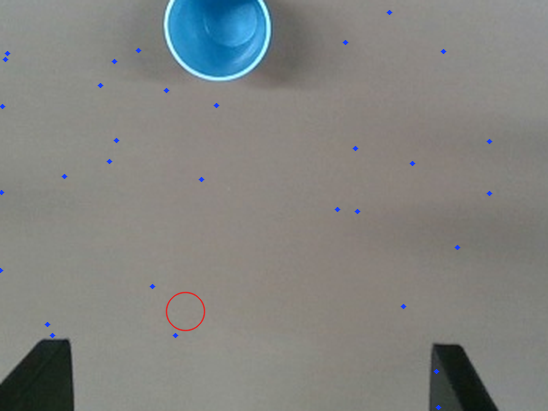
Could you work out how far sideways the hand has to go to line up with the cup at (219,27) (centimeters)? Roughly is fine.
5 cm left
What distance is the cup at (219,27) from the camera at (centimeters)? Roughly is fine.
~55 cm
